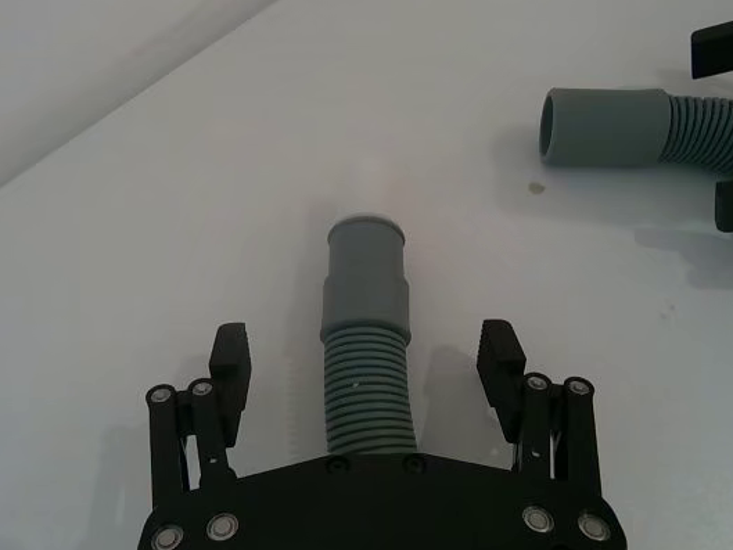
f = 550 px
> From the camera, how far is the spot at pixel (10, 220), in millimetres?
179
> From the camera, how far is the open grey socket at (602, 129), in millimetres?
196
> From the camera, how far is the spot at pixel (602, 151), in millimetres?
200
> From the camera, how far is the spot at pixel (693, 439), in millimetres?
152
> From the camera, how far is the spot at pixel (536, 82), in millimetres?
235
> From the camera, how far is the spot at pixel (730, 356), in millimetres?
171
